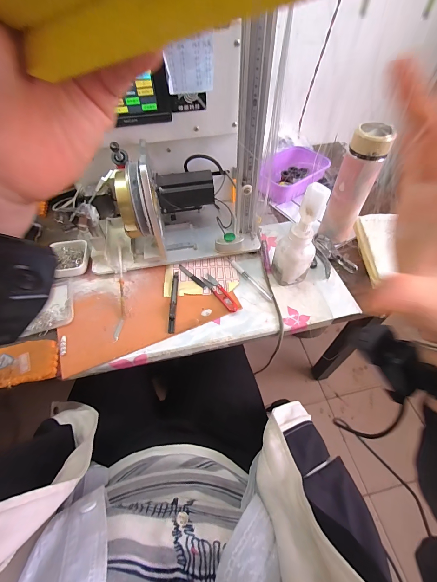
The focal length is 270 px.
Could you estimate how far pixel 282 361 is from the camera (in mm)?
1143

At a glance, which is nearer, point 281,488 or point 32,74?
point 32,74

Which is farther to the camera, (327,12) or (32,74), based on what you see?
(327,12)

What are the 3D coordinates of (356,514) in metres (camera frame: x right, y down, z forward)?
(0.185, 0.300, 0.365)

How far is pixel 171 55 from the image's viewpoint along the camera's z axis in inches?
15.49

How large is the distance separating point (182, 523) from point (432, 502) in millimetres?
211

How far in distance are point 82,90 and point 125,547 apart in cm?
29.3

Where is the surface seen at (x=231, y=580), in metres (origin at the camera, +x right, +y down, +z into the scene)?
(0.009, 0.196, 0.184)

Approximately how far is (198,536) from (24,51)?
0.314 m

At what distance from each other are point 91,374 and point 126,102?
0.444m

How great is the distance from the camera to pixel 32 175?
12.1 cm

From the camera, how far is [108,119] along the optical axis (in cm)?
13.7

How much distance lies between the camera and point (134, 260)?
552 millimetres

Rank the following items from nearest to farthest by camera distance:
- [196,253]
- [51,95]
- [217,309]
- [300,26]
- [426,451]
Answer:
[51,95] → [426,451] → [217,309] → [196,253] → [300,26]

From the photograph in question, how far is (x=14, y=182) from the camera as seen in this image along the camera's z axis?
0.390ft

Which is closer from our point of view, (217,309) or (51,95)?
(51,95)

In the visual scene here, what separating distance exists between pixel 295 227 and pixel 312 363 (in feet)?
2.667

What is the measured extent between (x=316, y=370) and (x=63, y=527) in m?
1.023

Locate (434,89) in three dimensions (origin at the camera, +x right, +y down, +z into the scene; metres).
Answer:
(0.626, -0.585, 0.790)

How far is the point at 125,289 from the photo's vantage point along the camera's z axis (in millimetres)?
534

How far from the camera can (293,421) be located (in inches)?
18.09

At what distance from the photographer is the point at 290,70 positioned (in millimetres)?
701

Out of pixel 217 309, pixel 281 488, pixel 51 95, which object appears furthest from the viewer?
pixel 217 309
